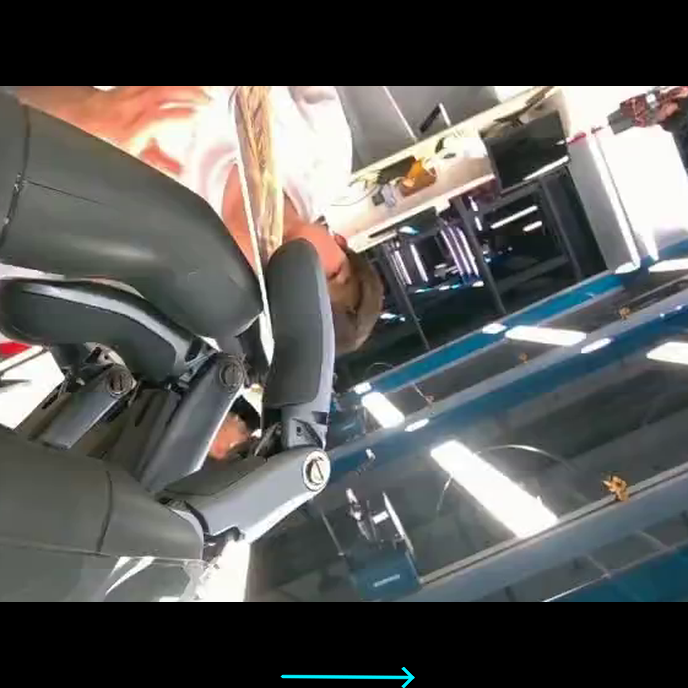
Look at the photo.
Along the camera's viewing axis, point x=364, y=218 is 2.86 metres out.
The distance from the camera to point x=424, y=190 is 2.81 metres.
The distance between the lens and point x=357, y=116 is 2.60 metres.
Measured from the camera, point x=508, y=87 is 2.59 metres away.
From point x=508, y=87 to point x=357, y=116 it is 0.70 metres.
